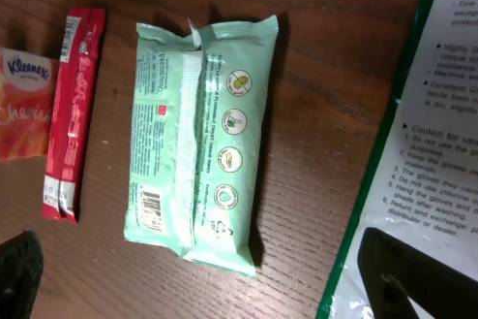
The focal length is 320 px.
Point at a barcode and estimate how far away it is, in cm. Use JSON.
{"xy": [150, 201], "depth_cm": 17.9}
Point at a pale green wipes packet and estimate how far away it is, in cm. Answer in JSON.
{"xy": [196, 116], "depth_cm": 16.2}
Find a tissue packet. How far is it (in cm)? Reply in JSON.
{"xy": [14, 75], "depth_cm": 20.1}
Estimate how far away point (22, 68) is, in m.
0.205
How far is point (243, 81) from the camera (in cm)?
15.3
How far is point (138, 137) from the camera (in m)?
0.181
